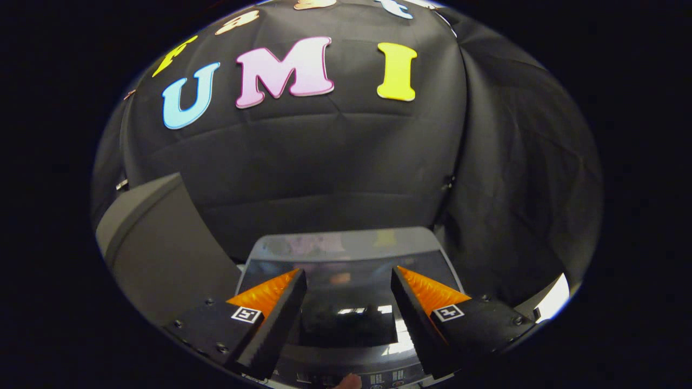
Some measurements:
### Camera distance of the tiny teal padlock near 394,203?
I can't spot any tiny teal padlock.

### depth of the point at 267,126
It's roughly 52.1cm from the lens.

